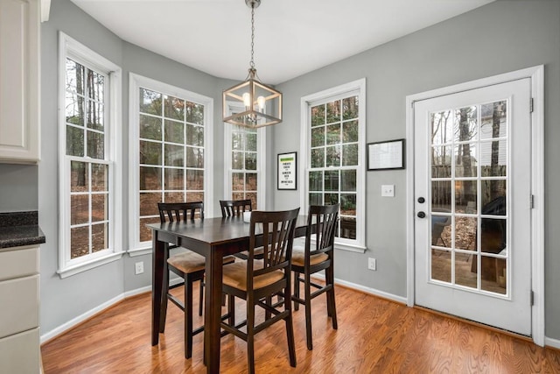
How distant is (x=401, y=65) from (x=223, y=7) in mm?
1832

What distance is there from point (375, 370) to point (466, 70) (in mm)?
2550

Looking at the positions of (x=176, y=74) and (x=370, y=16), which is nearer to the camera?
(x=370, y=16)

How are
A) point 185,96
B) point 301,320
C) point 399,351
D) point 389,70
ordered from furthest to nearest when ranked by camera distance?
point 185,96 → point 389,70 → point 301,320 → point 399,351

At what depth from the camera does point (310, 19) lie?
2486 millimetres

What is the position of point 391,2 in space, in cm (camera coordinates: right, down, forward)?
(94, -156, 225)

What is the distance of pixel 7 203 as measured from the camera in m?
1.65

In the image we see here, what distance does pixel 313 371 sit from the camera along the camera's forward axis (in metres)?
1.73

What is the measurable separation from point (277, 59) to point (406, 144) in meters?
1.81

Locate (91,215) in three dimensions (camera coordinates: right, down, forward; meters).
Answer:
(-1.81, 0.27, 2.56)

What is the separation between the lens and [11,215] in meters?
1.66

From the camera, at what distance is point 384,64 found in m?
2.89

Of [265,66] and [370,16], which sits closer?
[370,16]

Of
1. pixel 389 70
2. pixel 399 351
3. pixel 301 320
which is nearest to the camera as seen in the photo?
pixel 399 351

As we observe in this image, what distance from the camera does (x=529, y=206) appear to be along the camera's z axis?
2096mm

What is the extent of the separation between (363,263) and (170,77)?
3173 millimetres

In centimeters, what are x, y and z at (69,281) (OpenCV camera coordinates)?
(-179, 80, 227)

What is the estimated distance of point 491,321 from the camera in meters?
2.27

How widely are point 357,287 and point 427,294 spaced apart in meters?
0.74

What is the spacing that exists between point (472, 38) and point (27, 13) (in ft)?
10.7

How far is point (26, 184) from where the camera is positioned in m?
1.71

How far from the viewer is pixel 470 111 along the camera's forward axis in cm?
238

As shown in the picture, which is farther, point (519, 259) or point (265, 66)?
point (265, 66)
